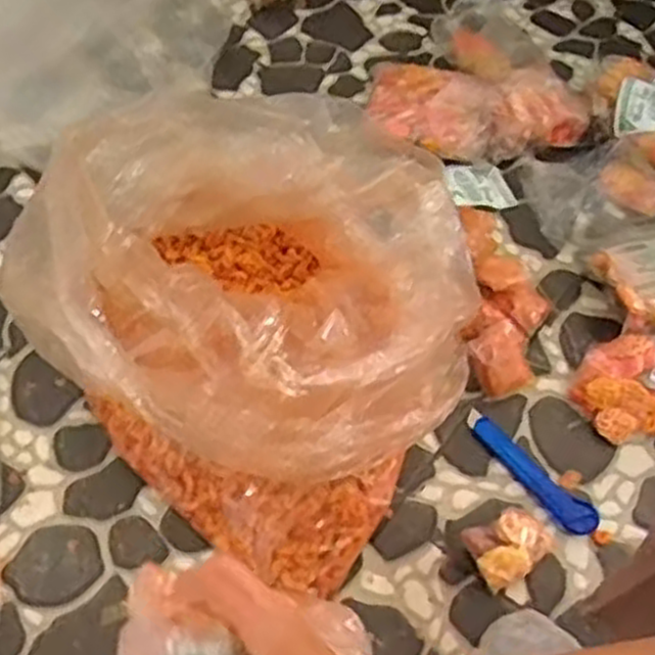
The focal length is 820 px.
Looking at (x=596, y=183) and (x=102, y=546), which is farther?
(x=596, y=183)

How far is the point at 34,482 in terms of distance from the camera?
0.755 metres

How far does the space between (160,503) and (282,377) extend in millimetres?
227

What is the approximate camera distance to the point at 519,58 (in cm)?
100.6

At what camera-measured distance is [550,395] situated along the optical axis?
0.808m

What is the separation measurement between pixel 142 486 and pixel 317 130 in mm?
356

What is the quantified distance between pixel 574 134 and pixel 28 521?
737mm

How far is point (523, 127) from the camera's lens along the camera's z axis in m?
0.960

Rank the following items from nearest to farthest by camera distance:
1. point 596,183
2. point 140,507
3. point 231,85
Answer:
point 140,507 → point 596,183 → point 231,85

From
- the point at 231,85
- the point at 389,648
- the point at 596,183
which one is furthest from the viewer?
the point at 231,85

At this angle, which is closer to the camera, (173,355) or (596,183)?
(173,355)

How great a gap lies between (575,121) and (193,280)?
59.2cm

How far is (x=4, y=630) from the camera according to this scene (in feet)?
2.232

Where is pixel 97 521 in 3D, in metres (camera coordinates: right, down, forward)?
(-0.203, 0.171, 0.736)

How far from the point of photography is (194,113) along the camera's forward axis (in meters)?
0.734

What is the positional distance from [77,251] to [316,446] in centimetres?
23.2

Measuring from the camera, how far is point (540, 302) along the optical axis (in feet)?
2.745

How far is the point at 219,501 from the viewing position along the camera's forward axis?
70.5cm

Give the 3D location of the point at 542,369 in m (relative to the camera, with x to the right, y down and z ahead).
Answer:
(0.219, 0.043, 0.829)

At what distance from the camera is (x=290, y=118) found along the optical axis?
0.713m

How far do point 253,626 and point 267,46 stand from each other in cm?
85.9

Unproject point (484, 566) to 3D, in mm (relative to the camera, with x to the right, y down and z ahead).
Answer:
(133, 202, 695)

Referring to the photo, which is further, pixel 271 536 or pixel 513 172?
pixel 513 172
